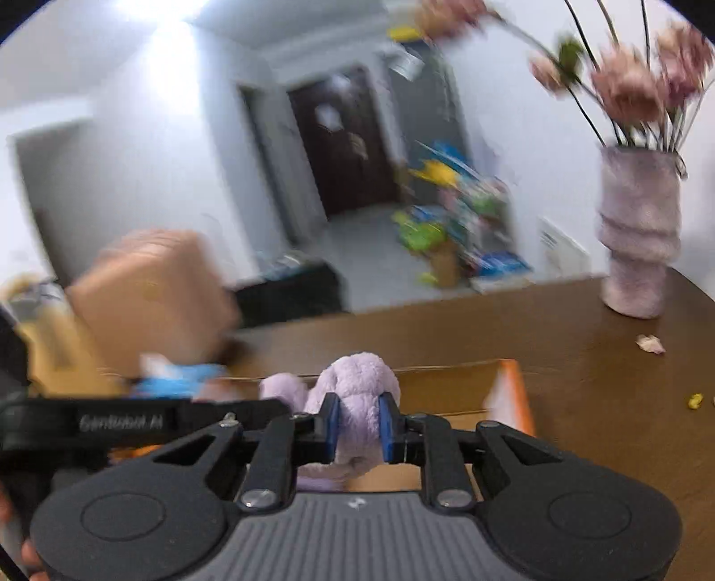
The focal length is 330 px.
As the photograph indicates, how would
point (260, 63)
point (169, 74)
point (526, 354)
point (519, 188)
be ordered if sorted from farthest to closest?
point (260, 63)
point (169, 74)
point (519, 188)
point (526, 354)

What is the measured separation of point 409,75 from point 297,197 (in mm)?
2197

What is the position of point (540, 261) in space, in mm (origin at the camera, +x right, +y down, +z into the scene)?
(819, -275, 1327)

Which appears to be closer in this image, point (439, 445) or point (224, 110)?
point (439, 445)

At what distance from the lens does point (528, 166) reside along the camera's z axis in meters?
1.200

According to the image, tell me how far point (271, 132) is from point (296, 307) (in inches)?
126.54

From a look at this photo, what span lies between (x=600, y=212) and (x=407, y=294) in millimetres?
1844

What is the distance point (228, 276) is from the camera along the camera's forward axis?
279.8 cm

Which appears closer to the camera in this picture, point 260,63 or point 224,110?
point 224,110

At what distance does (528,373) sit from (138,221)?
3.348 metres

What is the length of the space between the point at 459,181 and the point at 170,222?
241.9 cm

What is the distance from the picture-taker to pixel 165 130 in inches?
83.05

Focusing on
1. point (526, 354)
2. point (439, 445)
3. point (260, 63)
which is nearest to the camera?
point (439, 445)

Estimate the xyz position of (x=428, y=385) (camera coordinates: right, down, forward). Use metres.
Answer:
(0.067, 0.061, 0.314)

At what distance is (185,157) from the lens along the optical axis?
2241 millimetres

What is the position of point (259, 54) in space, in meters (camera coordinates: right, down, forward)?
(-1.288, -3.477, 3.112)

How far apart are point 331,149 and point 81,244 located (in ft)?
11.327

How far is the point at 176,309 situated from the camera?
0.456m

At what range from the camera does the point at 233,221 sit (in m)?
2.527

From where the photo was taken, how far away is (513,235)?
5.668 ft

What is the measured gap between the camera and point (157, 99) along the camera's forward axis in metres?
1.962

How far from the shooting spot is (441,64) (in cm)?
205.5

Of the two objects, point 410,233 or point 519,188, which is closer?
point 519,188
